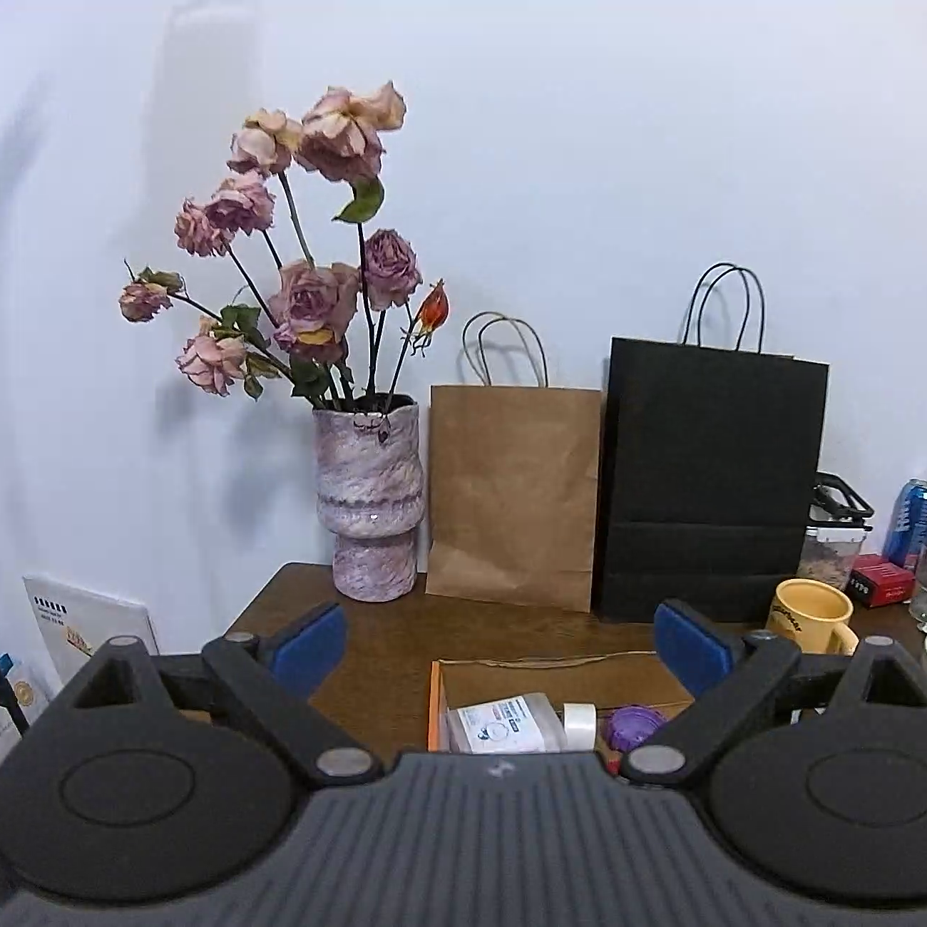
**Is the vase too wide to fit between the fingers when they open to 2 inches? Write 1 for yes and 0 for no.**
1

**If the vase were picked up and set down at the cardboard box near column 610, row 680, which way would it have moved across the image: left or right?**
right

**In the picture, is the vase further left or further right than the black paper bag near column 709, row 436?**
left

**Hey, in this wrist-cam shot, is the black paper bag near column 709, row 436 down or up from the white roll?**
up

